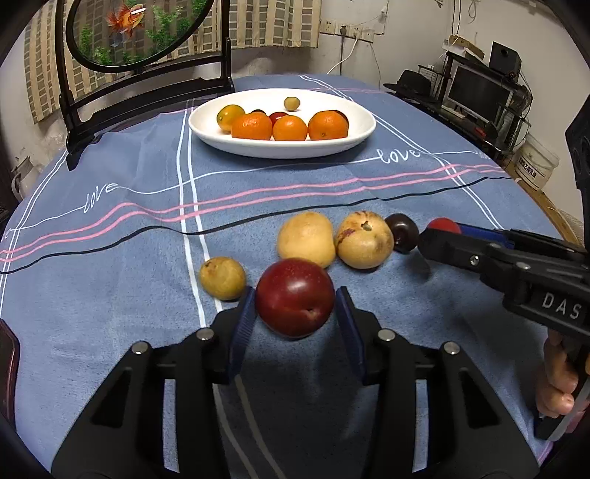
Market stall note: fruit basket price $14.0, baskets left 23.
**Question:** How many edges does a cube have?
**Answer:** 12 edges

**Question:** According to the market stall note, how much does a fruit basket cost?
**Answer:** $14.0

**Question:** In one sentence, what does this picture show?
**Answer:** A black gripper reaches toward a dark-red round fruit on a blue cloth-covered table, with more fruit nearby, a white dish of fruit behind, and another gripper at the right.

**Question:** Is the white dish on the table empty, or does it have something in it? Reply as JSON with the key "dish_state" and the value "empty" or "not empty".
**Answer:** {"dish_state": "not empty"}

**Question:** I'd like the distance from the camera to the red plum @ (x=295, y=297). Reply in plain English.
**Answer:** It's about 98 millimetres away.

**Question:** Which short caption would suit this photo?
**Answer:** Gripper reaching for fruit

